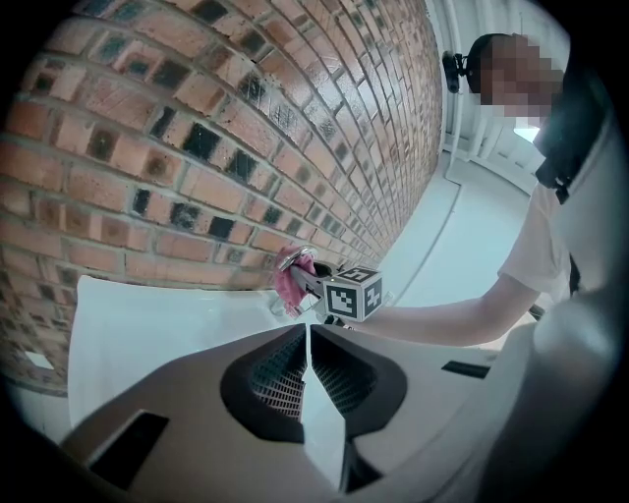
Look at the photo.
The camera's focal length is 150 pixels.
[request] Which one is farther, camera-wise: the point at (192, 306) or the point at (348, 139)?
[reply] point at (348, 139)
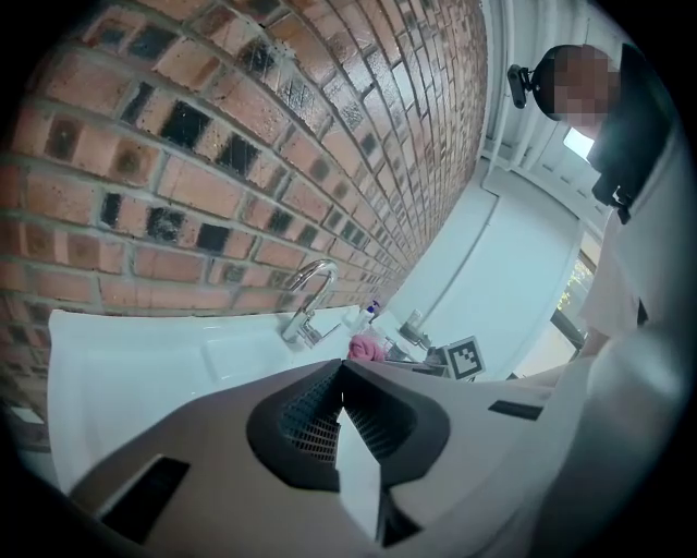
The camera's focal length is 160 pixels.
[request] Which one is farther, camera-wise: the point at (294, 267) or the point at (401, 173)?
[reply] point at (401, 173)
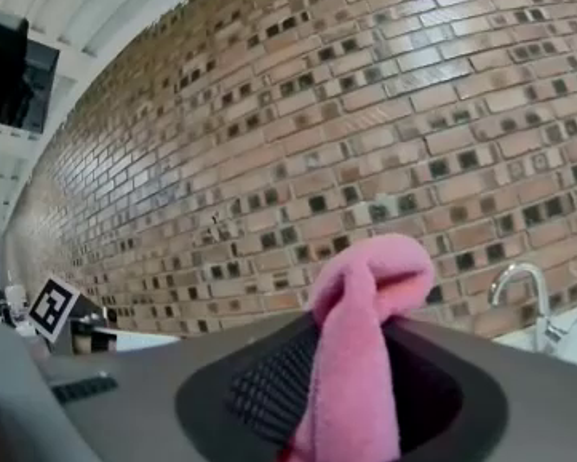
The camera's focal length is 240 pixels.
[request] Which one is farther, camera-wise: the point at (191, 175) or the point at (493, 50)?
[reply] point at (191, 175)
